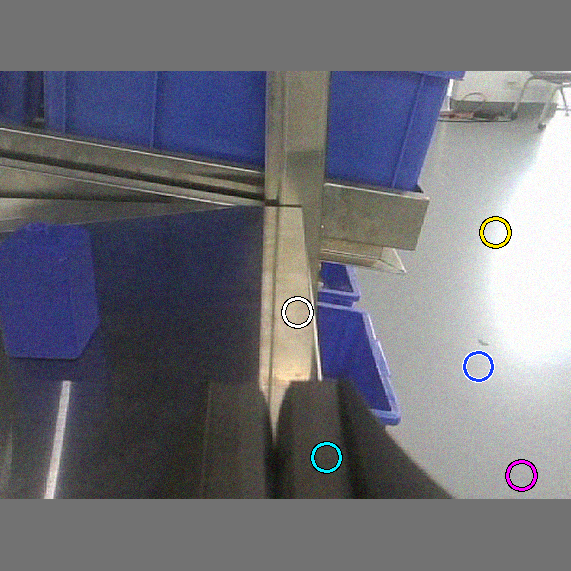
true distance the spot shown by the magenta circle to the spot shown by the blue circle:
434mm
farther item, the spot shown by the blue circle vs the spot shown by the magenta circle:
the spot shown by the blue circle
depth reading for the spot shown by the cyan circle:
93mm
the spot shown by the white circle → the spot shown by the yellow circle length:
2517mm
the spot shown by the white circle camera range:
434mm
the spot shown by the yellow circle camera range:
2745mm
